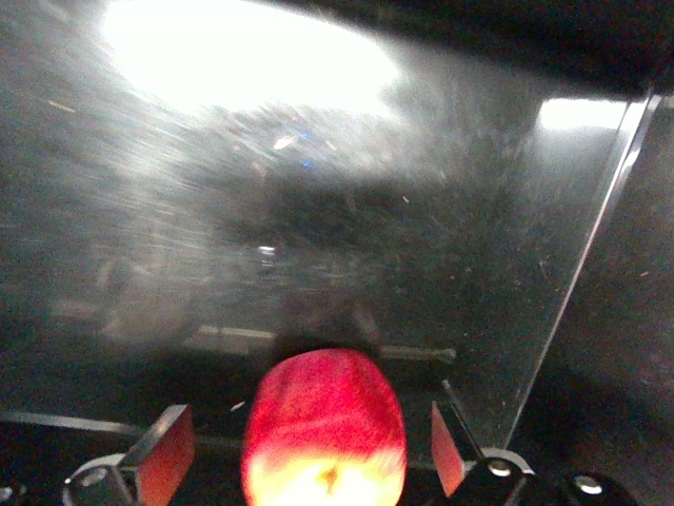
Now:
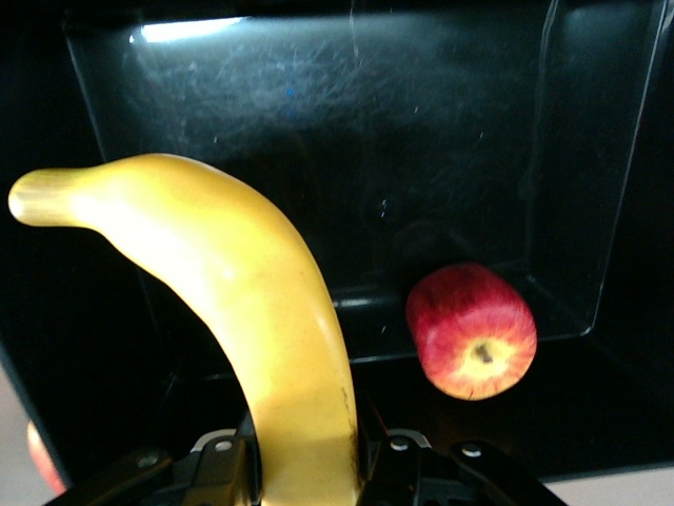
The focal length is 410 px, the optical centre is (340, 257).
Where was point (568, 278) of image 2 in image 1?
[478, 400]
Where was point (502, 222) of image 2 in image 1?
[411, 313]
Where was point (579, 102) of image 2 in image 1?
[528, 195]
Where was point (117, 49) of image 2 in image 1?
out of view
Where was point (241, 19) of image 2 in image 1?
out of view
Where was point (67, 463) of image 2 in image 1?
out of view
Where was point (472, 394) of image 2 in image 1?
out of view
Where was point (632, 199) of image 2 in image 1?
[568, 327]
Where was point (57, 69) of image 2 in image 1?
out of view
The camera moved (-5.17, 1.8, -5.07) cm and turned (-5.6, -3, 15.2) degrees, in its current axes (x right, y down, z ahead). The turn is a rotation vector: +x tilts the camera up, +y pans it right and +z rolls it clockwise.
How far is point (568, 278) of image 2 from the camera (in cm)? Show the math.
Match in image 1: (478, 400)
Lens distortion: small
Without the rotation = (478, 400) rotated by (5.6, 3, -15.2) degrees = (526, 316)
Parallax in x = 526 - 568 = -42 px
Pixels from centre = 526 - 340 = 186 px
Depth = (focal length * move right - pixels from centre * move ahead) / parallax = (410 * (-5.17) - 186 * (-5.07)) / (-42) = (-2119.7 - (-943.02)) / (-42) = -1176.68 / (-42) = 28.0 cm
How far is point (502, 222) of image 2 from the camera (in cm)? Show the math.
Match in image 1: (411, 313)
Lens distortion: small
Without the rotation = (411, 313) rotated by (5.6, 3, -15.2) degrees = (440, 250)
Parallax in x = 440 - 502 = -62 px
Pixels from centre = 440 - 340 = 100 px
Depth = (focal length * move right - pixels from centre * move ahead) / parallax = (410 * (-5.17) - 100 * (-5.07)) / (-62) = (-2119.7 - (-507)) / (-62) = -1612.7 / (-62) = 26.0 cm
